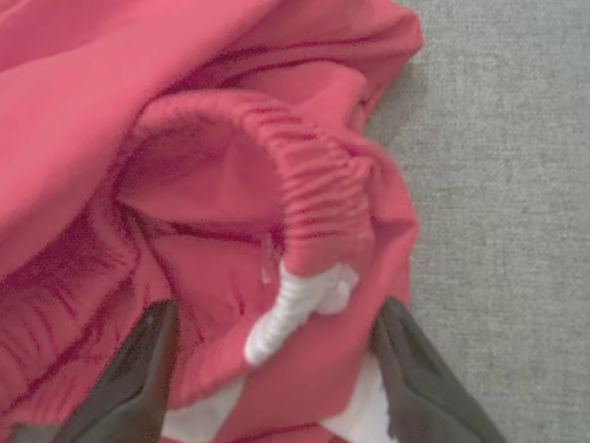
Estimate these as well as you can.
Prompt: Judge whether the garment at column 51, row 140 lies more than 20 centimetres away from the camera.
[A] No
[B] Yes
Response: [A]

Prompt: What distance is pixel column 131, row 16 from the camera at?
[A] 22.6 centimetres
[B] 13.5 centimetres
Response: [B]

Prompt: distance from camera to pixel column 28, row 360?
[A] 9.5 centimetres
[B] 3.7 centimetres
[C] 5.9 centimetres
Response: [A]

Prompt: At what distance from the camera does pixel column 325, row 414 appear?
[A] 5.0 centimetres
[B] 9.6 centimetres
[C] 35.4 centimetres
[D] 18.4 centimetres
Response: [B]

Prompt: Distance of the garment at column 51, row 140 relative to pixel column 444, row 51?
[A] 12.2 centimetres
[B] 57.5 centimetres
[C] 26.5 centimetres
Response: [A]

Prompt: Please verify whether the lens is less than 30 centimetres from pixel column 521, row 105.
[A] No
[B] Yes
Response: [B]

